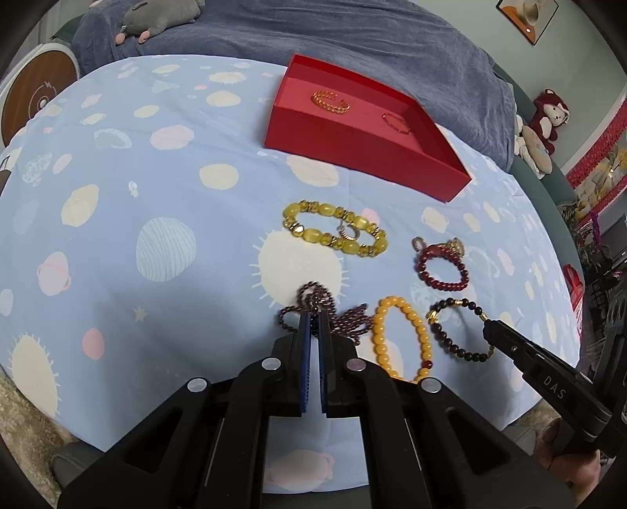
pixel 137,310 z distance from camera:
11.4 cm
depth reading for pixel 205,231:
15.5 cm
pixel 255,399 depth from viewpoint:
6.0 cm
pixel 210,338/pixel 230,282 farther from lens:
Pixel 230,282
farther target (pixel 335,344, pixel 294,215):
Pixel 294,215
